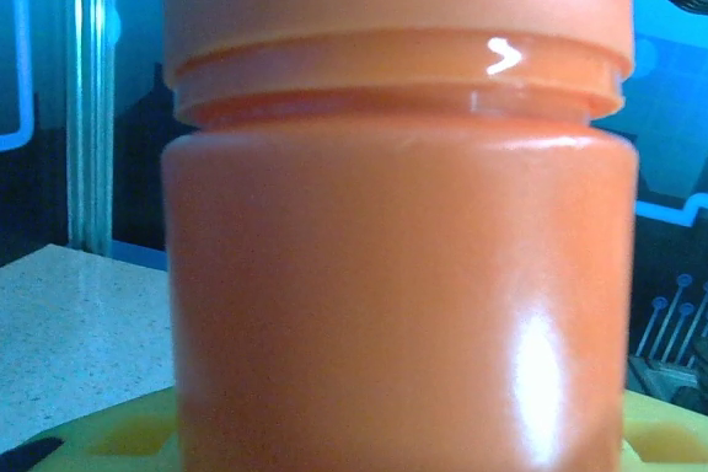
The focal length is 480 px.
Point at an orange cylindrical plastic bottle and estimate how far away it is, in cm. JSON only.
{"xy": [400, 207], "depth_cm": 4.5}
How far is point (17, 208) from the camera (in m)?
0.565
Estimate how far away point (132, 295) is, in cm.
56.1
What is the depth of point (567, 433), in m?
0.051
